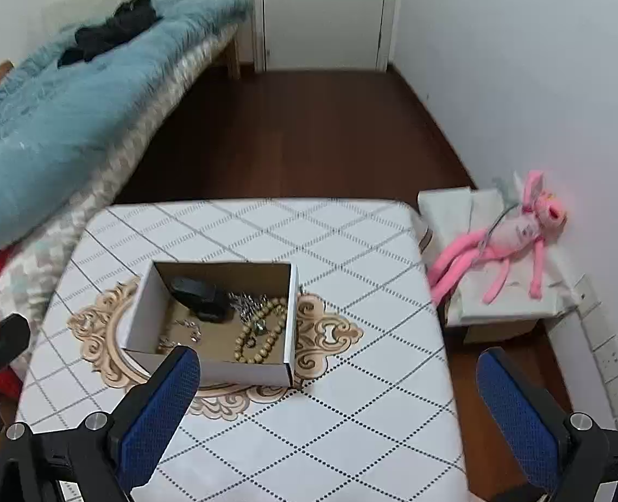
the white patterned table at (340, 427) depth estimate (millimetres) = 318
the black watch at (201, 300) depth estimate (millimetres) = 374
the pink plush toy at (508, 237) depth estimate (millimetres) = 741
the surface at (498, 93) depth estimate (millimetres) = 892
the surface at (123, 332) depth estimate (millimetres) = 388
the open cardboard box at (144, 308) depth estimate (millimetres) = 350
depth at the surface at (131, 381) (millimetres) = 346
